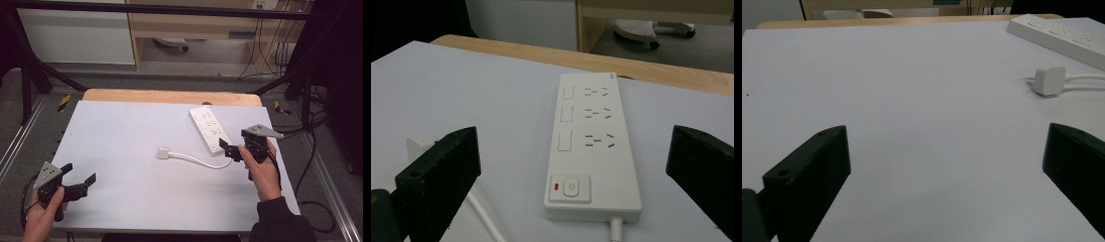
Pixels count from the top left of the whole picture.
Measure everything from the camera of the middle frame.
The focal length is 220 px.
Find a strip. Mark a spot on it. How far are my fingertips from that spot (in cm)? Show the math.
Where the fingertips would meet: at (571, 133), depth ≈ 11.2 cm
Strip: at (593, 146), depth ≈ 23.3 cm
Ahead = object depth − fingertip depth = 23.3 − 11.2 = 12.1 cm
Right of the fingertips ≈ 3.3 cm
Down from the fingertips ≈ 2.1 cm
Distance = √(ahead² + right² + down²) = √(12.1² + 3.3² + 2.1²) = 12.7 cm
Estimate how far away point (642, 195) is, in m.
0.21
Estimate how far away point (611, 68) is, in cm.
42.0
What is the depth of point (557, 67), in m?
0.40
